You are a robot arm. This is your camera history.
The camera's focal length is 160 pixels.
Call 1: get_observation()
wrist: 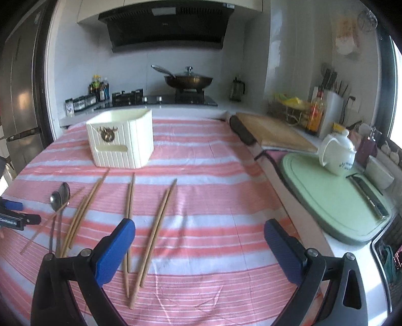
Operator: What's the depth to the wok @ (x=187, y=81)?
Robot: 0.835 meters
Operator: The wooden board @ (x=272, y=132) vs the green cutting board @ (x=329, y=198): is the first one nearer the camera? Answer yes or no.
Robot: no
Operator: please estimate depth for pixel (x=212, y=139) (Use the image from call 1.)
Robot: 0.538 meters
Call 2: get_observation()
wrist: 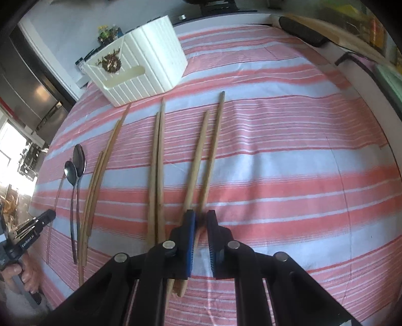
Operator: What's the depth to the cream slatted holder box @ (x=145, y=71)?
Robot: 0.203 meters
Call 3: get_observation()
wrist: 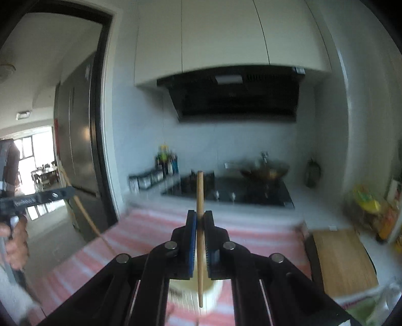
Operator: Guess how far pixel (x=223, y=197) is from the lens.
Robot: 0.838 meters
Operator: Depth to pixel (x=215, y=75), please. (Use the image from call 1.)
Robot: 1.153 meters
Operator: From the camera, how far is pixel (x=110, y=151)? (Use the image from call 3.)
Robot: 0.807 meters
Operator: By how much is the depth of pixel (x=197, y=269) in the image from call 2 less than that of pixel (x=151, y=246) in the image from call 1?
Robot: 0.095 meters
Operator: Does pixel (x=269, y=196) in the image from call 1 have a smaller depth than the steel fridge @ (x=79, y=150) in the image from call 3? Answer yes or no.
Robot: yes
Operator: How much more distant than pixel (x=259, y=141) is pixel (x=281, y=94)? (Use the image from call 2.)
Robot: 0.023 meters
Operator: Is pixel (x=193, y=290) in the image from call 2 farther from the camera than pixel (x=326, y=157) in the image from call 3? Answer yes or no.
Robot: no
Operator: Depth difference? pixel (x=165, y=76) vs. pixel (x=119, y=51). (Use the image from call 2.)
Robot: 0.055 meters
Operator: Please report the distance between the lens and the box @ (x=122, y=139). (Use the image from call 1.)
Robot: 0.322 meters
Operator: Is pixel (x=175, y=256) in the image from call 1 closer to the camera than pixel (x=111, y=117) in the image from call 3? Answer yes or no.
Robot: yes
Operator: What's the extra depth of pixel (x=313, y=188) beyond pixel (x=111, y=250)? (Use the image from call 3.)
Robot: 0.395 meters
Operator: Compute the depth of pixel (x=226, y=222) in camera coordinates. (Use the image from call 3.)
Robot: 0.655 meters
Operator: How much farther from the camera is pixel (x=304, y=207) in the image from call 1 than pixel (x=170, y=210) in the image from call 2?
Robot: 0.064 meters
